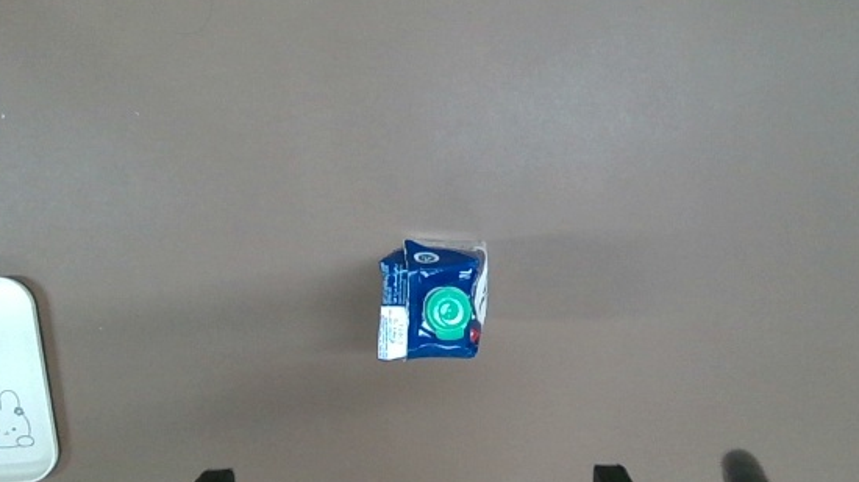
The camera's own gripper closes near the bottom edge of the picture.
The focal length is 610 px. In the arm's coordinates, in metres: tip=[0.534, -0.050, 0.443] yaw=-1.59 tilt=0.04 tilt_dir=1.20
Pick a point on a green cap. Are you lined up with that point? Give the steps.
Green cap: at (445, 304)
Where the gripper would land: (450, 309)
Offset right in the image ≈ -0.003 m
Offset up in the image ≈ 0.003 m
Image right, in the arm's axes = (cos(yaw), sin(yaw)) = (cos(-1.59), sin(-1.59)) = (-0.019, -1.000)
Image up, in the arm's axes = (-sin(yaw), cos(yaw)) = (1.000, -0.019)
Move = offset right × image right + offset up × image up = -0.003 × (-0.019, -1.000) + 0.003 × (1.000, -0.019) = (0.003, 0.003) m
Goal = tip + move = (0.534, -0.050) + (0.003, 0.003) = (0.537, -0.047) m
Length of the move = √(0.003² + 0.003²) = 0.004 m
Lined up (within 0.02 m)? 0.004 < 0.02, so yes
